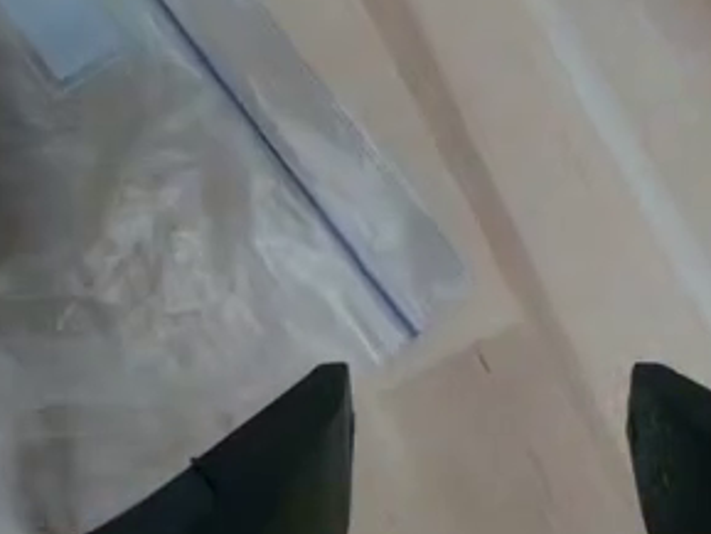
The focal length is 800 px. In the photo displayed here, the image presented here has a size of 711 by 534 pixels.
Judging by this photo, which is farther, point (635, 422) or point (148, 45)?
point (148, 45)

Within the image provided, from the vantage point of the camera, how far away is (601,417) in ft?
0.659

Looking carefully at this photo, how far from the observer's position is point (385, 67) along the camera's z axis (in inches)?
8.72

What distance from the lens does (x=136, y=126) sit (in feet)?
0.705

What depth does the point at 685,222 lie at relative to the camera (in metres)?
0.214

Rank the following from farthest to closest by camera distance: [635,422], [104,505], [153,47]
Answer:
[153,47] > [104,505] > [635,422]

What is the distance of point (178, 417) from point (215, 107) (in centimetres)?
8.1

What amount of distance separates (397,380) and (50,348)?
8.4 centimetres

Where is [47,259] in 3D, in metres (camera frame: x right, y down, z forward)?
(-0.075, -0.002, 0.206)

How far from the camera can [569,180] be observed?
0.216 m

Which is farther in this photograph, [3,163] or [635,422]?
[3,163]

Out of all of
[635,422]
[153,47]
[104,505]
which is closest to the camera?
[635,422]

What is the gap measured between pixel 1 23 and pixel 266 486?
192mm

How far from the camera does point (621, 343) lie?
0.206 metres

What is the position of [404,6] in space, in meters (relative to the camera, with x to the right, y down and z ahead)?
(0.014, -0.074, 0.226)

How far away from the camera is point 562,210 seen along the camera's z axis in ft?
0.701

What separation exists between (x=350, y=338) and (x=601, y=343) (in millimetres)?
65

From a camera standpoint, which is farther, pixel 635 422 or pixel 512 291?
pixel 512 291

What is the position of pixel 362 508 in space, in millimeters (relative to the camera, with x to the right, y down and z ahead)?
(2, 58, 194)

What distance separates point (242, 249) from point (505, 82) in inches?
3.39

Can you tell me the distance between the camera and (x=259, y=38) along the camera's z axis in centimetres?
22.2

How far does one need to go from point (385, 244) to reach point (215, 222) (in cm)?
4.4

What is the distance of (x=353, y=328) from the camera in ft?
0.671
